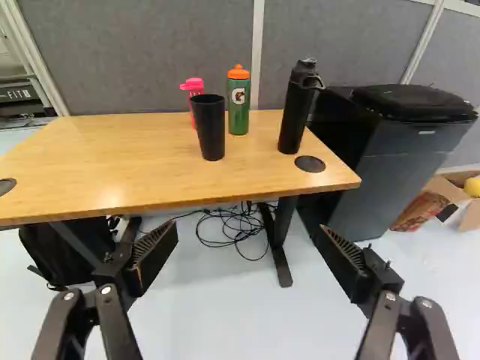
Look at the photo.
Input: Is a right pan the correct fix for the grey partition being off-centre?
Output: No.
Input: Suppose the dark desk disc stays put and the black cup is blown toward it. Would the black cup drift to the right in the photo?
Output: Yes.
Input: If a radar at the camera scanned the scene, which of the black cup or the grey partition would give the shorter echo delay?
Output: The black cup.
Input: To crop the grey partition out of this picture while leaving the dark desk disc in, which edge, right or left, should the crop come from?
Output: Left.
